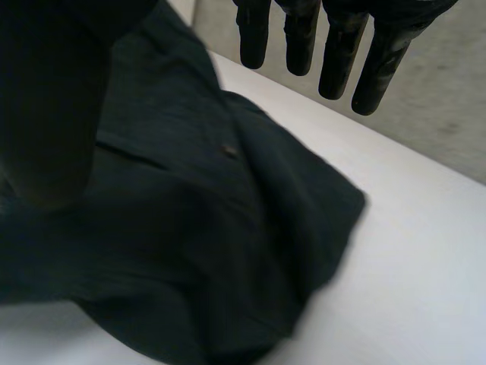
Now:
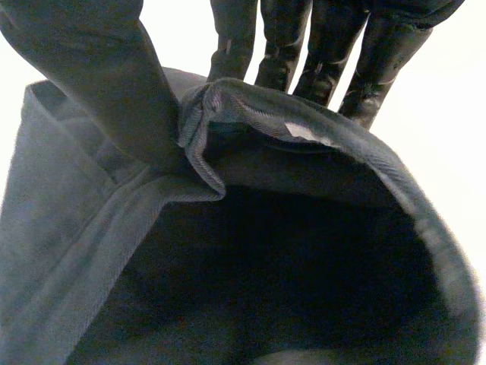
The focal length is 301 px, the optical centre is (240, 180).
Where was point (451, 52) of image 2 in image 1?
out of view
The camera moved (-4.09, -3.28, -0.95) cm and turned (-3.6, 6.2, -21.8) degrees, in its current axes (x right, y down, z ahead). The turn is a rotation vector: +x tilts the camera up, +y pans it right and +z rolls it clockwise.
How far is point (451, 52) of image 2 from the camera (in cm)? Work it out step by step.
In image 1: out of view, so can't triangulate
Depth by eye: about 60.9 cm
